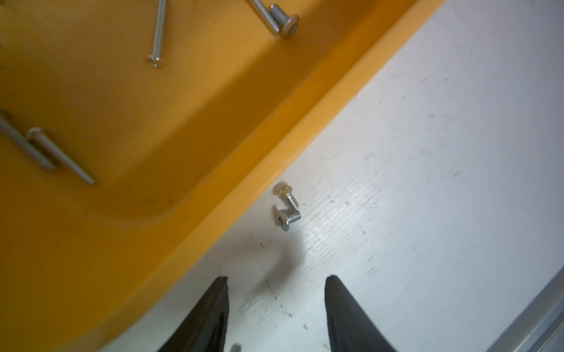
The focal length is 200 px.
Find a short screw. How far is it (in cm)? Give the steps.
Pixel: (285, 193)
Edge pixels: (281, 188), (299, 205)
Span in the image = √((299 - 281)² + (205 - 188)²) = 25 px
Physical span ≈ 1.4 cm
Depth = focal length · physical span / span in the image = 200 · 1.4 / 25 = 11.2 cm
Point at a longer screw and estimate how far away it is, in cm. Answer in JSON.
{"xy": [273, 22], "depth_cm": 10.7}
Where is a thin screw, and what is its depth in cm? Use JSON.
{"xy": [155, 60], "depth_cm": 9.9}
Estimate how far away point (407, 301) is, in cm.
13.1
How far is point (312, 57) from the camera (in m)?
0.114
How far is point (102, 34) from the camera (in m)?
0.097
